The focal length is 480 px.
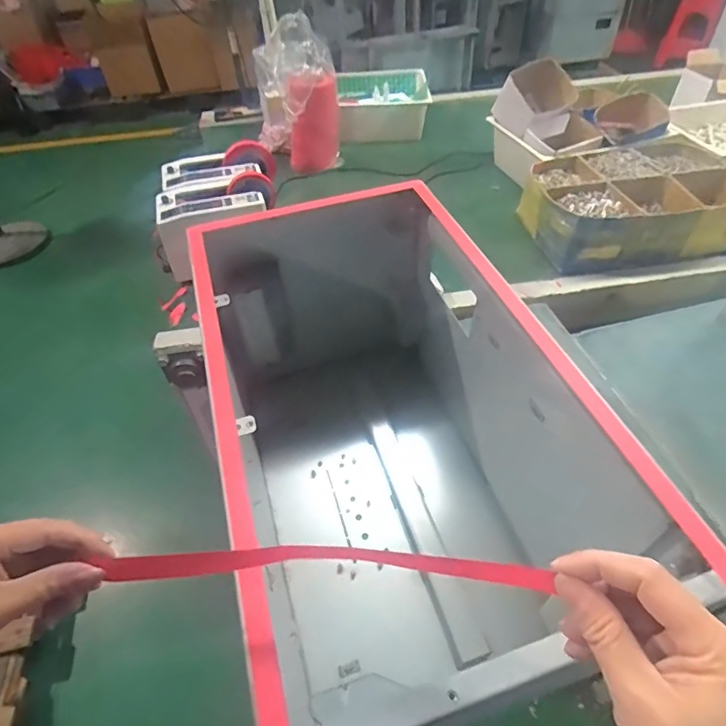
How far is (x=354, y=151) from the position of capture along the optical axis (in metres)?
1.367

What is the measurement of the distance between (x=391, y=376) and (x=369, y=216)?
0.275m

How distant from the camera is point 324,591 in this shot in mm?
596

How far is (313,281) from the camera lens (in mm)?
701

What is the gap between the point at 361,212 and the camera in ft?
2.081

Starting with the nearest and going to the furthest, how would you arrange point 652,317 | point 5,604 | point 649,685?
point 649,685 < point 5,604 < point 652,317

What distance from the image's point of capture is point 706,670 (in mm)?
186

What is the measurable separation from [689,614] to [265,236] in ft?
1.829

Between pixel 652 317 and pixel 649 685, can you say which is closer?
pixel 649 685

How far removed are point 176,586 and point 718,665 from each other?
131.1 centimetres

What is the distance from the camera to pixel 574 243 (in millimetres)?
933

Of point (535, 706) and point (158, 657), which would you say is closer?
point (535, 706)

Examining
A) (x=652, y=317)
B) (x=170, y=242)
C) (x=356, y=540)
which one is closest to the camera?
(x=356, y=540)

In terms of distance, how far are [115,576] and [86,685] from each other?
1.197m

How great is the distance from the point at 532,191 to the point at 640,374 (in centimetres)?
43.6

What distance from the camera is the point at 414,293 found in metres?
0.719

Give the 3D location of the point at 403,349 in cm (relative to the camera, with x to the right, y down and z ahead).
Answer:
(6.6, -2.1, 77.8)

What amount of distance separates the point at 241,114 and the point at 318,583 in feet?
5.008

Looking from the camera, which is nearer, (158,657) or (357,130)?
(158,657)

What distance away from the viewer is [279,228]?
2.018ft

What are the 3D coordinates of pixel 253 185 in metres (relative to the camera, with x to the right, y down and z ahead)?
(-0.231, -0.375, 1.016)

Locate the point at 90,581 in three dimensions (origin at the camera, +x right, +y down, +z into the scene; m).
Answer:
(-0.161, 0.129, 0.283)

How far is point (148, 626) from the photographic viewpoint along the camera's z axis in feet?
3.945
